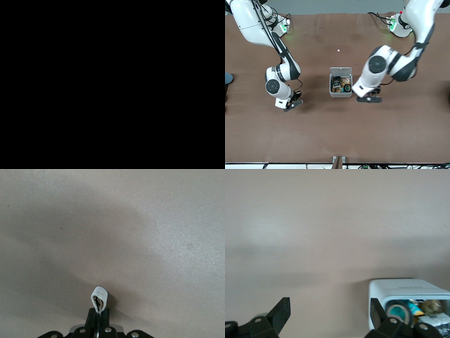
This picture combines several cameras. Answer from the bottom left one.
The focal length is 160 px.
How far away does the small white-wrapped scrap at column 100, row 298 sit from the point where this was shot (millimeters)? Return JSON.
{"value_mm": 152}
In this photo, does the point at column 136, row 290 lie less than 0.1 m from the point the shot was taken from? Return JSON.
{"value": false}
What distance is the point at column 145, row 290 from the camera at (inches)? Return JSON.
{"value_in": 6.2}
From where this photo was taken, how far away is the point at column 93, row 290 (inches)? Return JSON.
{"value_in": 6.3}
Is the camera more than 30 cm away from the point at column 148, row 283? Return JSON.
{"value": false}
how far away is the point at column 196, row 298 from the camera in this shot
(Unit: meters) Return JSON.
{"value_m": 0.154}
